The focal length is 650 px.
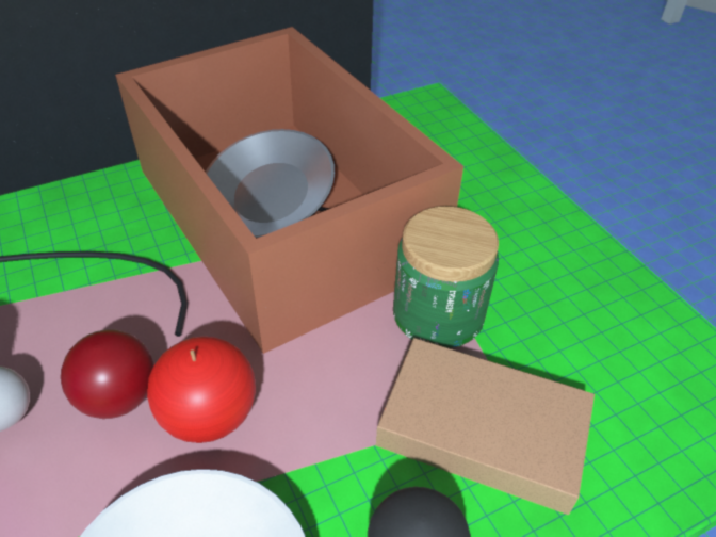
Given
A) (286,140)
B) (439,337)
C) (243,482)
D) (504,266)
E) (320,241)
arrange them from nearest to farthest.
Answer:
(243,482) < (320,241) < (439,337) < (504,266) < (286,140)

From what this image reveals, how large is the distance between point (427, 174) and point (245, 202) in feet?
0.733

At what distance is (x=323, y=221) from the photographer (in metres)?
0.496

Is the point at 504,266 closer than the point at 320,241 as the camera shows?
No

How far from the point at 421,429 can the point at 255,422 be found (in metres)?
0.132

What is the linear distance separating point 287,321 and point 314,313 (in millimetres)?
28

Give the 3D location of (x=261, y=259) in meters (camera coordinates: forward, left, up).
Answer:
(0.480, 0.072, 0.007)

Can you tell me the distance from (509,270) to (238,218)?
0.910ft

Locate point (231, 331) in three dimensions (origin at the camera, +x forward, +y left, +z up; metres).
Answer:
(0.571, 0.112, -0.056)

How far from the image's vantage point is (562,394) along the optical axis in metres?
0.498

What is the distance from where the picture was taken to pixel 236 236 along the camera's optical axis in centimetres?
48.2

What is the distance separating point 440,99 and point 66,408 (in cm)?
57.8

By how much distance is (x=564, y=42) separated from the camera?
2.263m

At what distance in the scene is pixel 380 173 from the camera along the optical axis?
650 mm

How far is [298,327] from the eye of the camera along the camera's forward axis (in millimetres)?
560

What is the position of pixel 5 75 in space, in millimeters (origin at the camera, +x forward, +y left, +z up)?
(824, 450, 247)

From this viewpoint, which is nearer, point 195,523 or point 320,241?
point 195,523

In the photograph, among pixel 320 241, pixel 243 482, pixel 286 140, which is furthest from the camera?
pixel 286 140

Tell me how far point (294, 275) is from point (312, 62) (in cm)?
28.1

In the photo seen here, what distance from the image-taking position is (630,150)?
181.8 cm

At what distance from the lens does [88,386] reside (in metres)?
0.464

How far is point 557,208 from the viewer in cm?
69.6

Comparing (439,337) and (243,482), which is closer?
(243,482)
